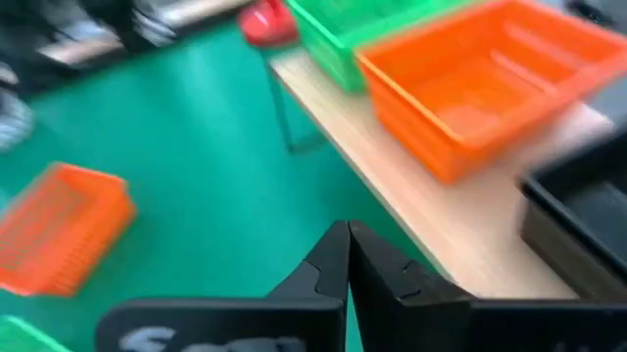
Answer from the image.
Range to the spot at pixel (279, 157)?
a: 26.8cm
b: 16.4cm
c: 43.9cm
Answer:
c
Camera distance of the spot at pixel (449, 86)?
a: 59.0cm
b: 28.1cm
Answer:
b
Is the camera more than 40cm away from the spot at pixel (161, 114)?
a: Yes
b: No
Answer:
a
